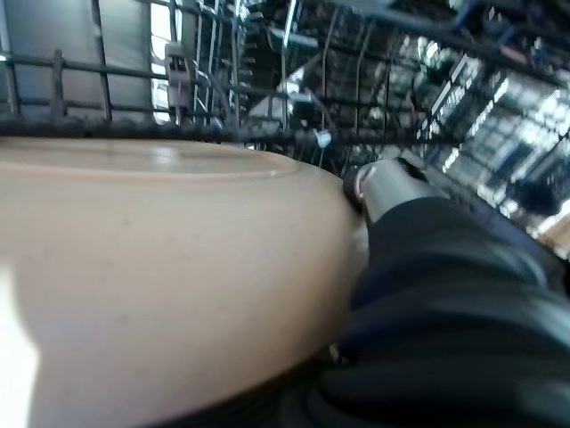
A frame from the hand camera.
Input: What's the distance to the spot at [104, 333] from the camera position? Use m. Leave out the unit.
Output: 0.054
